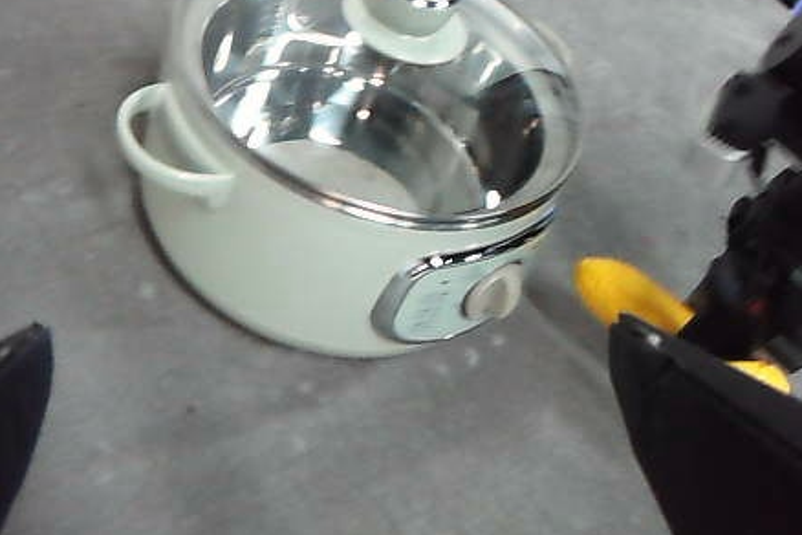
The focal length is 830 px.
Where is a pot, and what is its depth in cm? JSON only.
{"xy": [266, 251], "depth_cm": 41.5}
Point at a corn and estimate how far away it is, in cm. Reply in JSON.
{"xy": [625, 290], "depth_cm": 49.7}
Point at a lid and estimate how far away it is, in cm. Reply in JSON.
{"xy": [376, 88], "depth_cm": 55.9}
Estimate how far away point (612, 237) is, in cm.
62.2
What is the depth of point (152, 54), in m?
0.629
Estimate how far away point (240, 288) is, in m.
0.440
